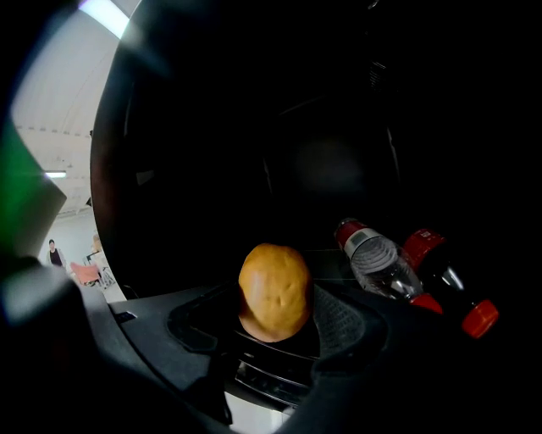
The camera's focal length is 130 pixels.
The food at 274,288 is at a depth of 8.3 cm.
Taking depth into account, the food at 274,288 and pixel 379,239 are 14.8 cm apart.
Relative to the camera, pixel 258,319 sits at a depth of 8.0 cm.
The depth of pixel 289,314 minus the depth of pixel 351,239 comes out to -9.0 cm.
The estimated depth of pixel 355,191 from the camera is 23.1 cm.
